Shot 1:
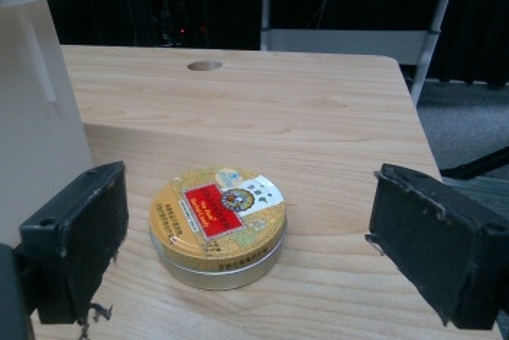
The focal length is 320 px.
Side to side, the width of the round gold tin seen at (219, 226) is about 7 centimeters.
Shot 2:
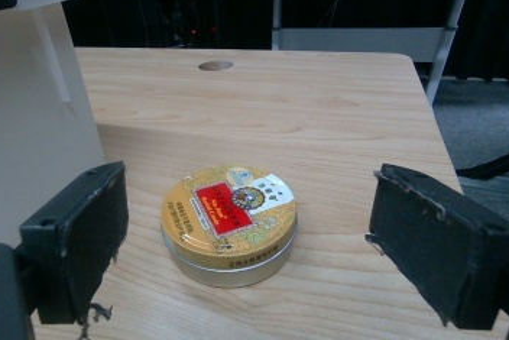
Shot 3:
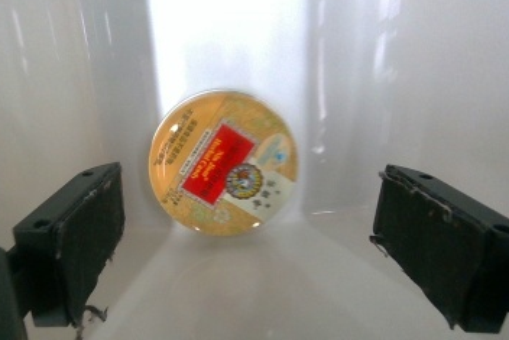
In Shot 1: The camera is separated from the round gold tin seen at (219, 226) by 15 centimeters.
